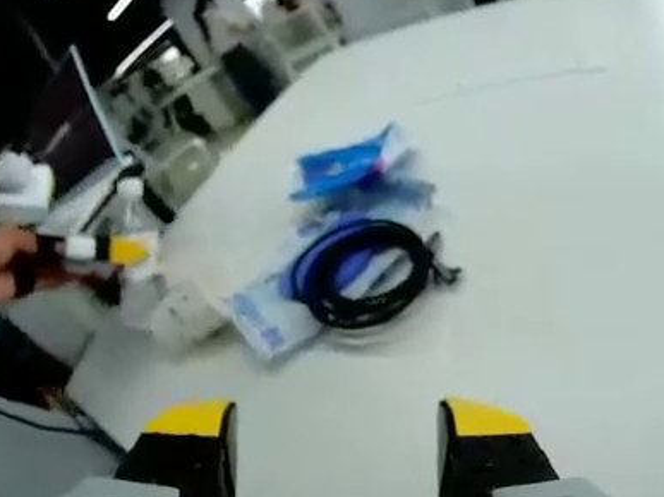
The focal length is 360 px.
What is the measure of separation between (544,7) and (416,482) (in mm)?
956

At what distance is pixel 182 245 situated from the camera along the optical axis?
1.798 feet

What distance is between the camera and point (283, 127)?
0.718m

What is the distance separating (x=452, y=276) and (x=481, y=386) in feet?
0.285

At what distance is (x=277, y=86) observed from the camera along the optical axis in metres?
3.344

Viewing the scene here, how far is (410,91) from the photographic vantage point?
55.9 cm

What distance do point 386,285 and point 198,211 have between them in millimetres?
445

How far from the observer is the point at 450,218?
31.6 centimetres

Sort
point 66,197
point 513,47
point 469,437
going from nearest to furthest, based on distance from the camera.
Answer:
point 469,437 → point 513,47 → point 66,197

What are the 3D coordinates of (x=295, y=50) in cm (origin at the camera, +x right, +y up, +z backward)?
(-29.0, 162.2, -266.5)

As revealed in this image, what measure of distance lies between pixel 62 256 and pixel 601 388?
451 millimetres

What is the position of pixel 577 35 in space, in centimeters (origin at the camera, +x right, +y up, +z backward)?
(43.8, 37.5, -45.4)

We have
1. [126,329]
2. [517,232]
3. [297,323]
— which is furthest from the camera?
[126,329]

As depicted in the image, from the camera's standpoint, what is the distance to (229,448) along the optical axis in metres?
0.086

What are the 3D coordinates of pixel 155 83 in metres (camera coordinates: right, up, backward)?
(-2.162, 2.025, -3.763)

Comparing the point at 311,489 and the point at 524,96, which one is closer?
the point at 311,489

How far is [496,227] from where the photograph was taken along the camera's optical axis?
0.282 metres

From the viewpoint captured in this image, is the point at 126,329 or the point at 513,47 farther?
the point at 513,47

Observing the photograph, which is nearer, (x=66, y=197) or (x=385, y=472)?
(x=385, y=472)

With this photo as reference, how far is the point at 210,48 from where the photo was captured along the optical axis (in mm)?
3438

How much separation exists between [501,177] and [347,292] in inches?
7.25

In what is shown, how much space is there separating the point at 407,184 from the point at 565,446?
0.255 m

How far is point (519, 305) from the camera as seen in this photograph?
22.4cm
